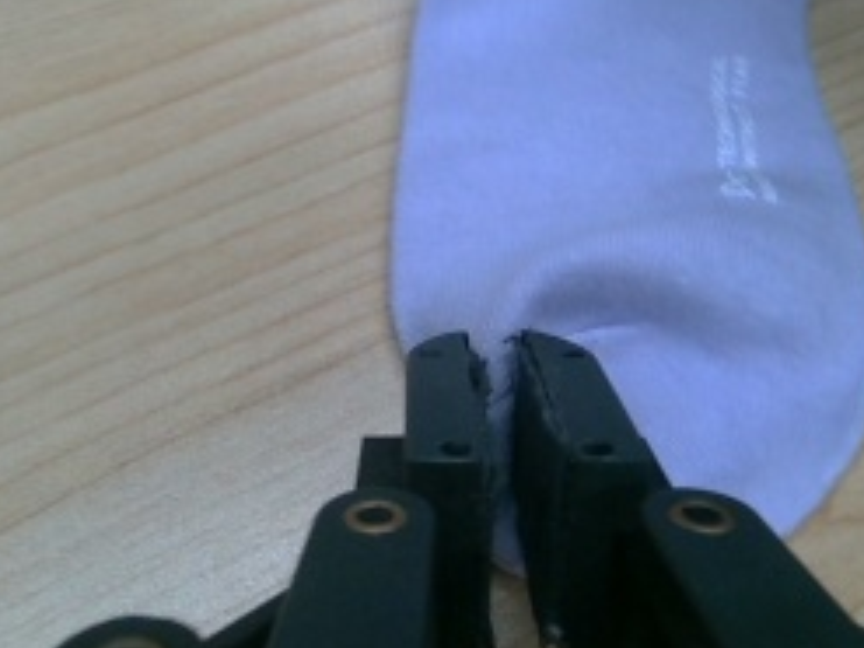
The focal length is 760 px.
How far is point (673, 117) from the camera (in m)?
0.136
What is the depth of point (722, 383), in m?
0.102
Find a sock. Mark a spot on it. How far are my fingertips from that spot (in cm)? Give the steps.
Where the fingertips would meet: pixel (481, 404), depth ≈ 11.4 cm
Sock: pixel (631, 218), depth ≈ 11.6 cm
Forward = object depth − fingertip depth = 11.6 − 11.4 = 0.2 cm
Right of the fingertips ≈ 2.3 cm
Down from the fingertips ≈ -2.8 cm
Distance = √(forward² + right² + down²) = √(0.2² + 2.3² + (-2.8)²) = 3.6 cm
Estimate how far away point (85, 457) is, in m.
0.114
